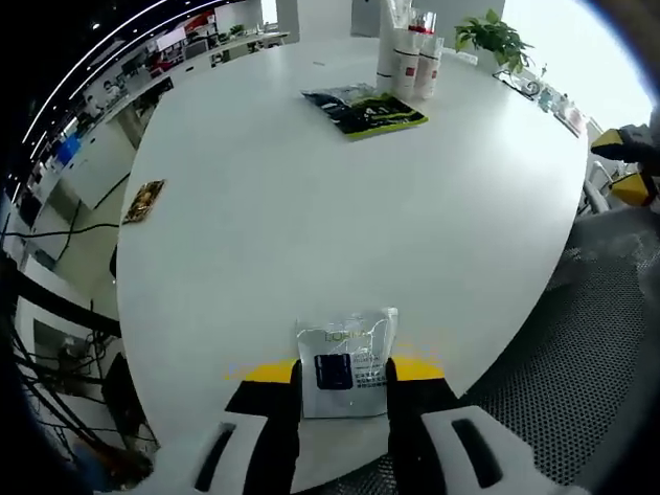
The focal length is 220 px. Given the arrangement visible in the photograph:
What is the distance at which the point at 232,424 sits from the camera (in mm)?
50

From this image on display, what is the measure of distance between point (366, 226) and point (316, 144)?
0.109 meters

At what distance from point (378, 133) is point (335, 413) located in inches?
9.91

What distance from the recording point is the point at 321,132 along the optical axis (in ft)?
0.715

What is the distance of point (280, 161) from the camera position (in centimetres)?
19.6

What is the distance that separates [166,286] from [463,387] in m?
0.228

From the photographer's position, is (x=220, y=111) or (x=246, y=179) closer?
(x=246, y=179)

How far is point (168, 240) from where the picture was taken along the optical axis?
161mm

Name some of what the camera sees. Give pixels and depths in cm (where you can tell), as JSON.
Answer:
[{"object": "potted green plant", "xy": [495, 38]}, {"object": "silver sample sachet", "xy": [345, 360], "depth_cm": 11.2}, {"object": "small brown packet", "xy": [144, 200]}, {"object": "round white table", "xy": [309, 194], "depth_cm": 17.4}]

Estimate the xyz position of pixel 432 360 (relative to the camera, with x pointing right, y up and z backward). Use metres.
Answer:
(0.062, -0.068, -0.111)

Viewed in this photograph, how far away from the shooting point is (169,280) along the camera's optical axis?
5.63 inches

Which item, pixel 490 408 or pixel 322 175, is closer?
pixel 490 408

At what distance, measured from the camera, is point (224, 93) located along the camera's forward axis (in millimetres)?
322

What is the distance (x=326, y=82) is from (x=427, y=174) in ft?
0.870

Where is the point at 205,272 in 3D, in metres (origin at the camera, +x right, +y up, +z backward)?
(-0.093, -0.018, -0.145)

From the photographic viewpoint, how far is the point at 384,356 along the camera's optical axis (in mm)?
112

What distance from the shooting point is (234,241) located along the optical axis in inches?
6.17

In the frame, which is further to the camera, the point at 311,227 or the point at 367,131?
the point at 367,131
